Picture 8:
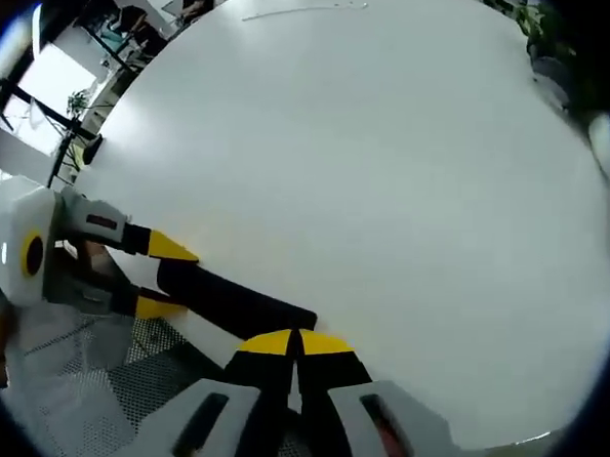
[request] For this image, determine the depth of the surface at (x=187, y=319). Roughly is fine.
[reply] 16 centimeters.
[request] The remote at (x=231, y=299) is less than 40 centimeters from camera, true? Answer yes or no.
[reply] Yes.
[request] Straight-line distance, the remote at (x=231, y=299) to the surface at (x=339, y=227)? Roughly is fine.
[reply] 10 centimeters.
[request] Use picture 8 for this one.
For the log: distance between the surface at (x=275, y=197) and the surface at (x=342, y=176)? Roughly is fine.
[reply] 6 centimeters.
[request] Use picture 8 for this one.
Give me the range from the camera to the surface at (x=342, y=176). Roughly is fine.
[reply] 16 centimeters.
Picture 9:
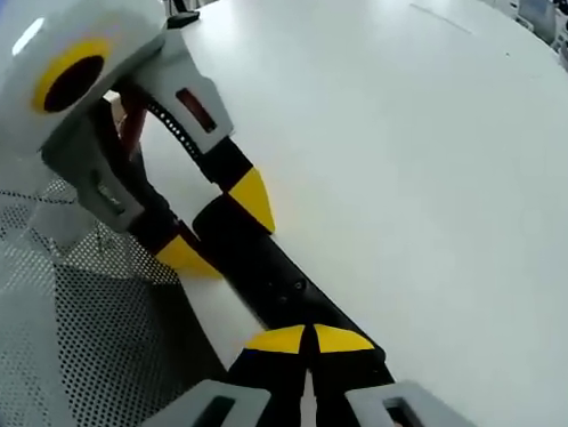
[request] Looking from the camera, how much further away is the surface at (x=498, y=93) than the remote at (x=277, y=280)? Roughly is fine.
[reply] 4 centimeters.
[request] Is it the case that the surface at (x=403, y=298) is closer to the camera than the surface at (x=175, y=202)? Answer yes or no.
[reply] Yes.
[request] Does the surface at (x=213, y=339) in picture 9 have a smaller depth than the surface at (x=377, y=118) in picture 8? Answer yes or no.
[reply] Yes.
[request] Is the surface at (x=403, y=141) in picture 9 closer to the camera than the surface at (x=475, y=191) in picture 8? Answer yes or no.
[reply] No.
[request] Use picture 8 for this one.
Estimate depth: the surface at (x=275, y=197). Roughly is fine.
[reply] 17 centimeters.
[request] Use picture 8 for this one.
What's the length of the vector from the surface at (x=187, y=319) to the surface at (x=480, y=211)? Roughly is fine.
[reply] 26 centimeters.
